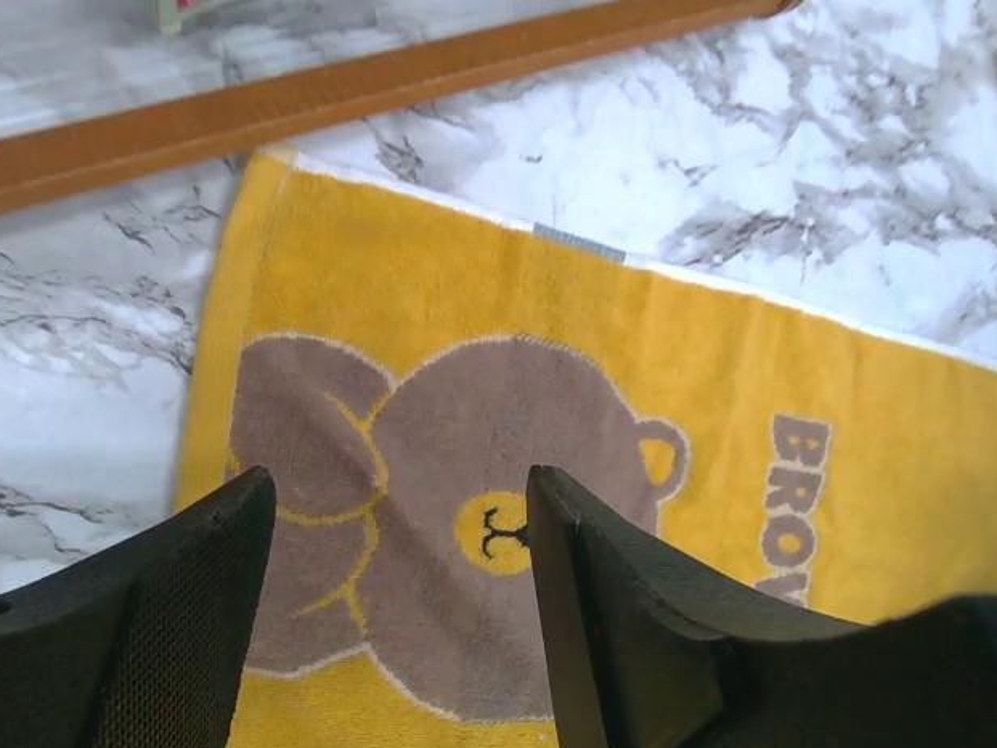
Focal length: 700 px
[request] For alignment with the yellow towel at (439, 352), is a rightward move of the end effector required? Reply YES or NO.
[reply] YES
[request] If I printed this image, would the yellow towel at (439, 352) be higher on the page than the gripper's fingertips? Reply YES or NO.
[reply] YES
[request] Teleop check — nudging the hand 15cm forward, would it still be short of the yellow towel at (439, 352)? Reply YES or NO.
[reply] NO
